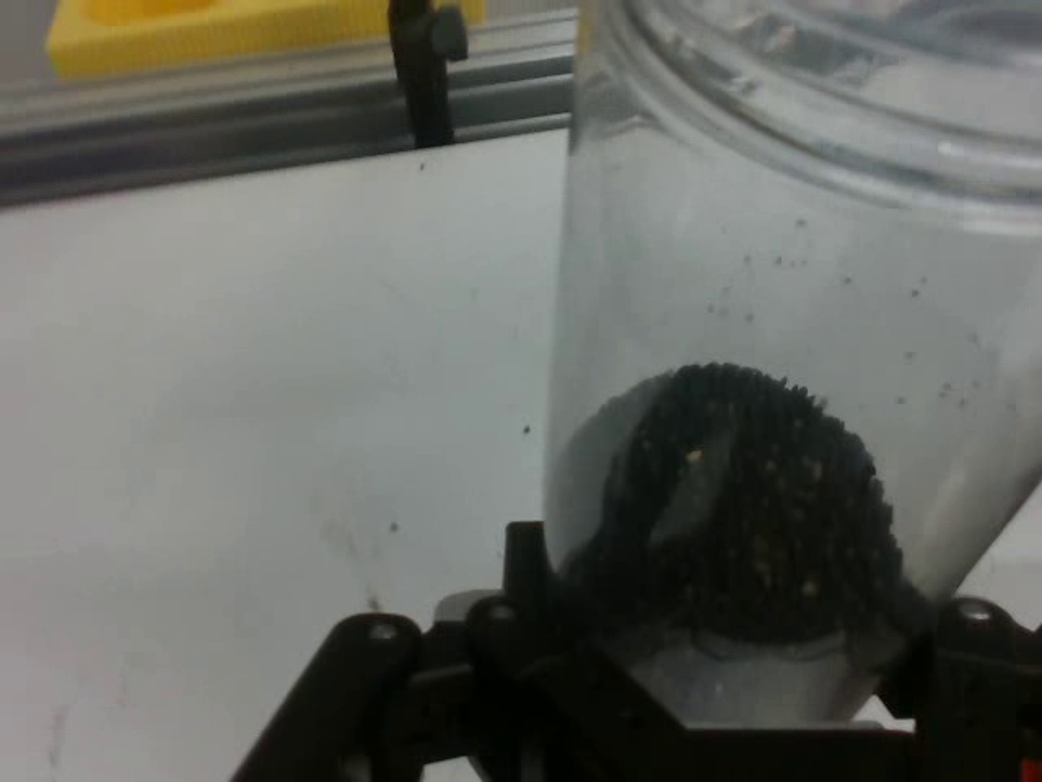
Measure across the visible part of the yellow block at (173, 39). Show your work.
True size ≈ 20.7 cm
Endpoints: (48, 39), (349, 39)
Size in pixels = 349 - 48 = 301 px
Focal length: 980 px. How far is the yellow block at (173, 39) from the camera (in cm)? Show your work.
Distance from the camera = focal length * true size / size in pixels = 980 * 20.7 / 301 = 67.4 cm
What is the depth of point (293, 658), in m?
0.356
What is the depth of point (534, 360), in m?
0.437
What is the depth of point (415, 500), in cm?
39.5
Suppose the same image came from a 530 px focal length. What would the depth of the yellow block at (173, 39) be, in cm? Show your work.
Distance from the camera = focal length * true size / size in pixels = 530 * 20.7 / 301 = 36.4 cm
